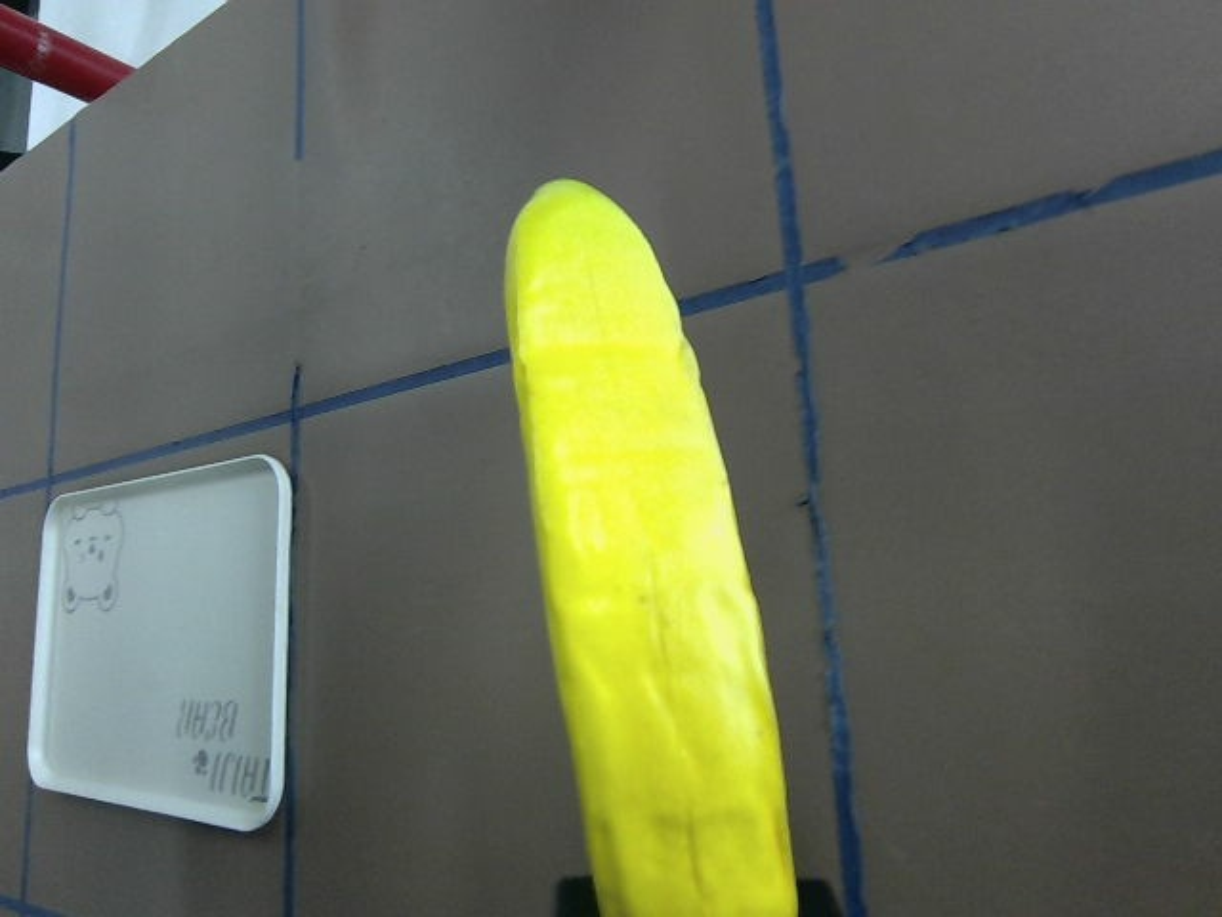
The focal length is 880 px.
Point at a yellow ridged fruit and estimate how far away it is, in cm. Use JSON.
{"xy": [646, 583], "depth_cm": 12.9}
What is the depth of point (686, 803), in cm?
12.0
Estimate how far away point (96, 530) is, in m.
0.814
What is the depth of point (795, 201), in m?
0.444
